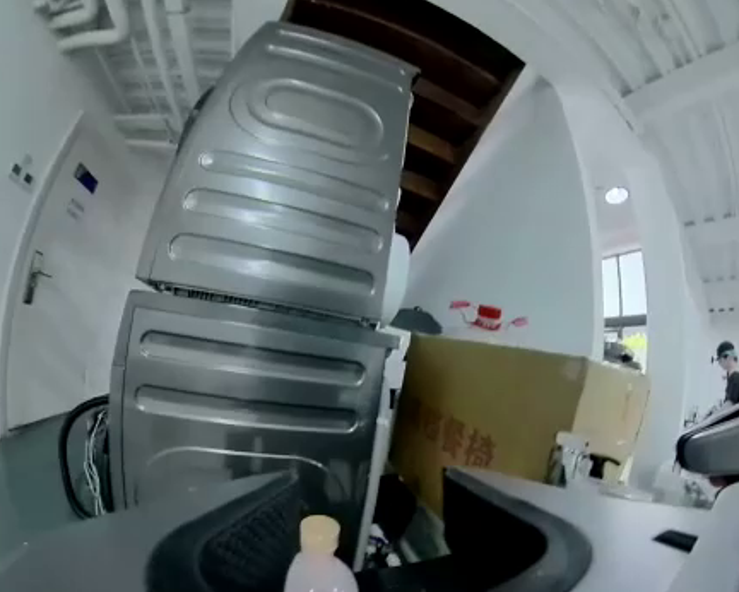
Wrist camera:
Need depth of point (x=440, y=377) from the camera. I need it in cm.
62.8 centimeters.
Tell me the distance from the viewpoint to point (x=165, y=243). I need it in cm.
39.0 centimeters.
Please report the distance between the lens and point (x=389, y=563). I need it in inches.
21.3 inches.
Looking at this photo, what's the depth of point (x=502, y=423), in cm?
42.1 centimeters.
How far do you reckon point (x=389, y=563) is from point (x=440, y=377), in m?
0.638 meters.
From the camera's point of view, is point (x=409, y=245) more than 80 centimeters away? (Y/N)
Y.
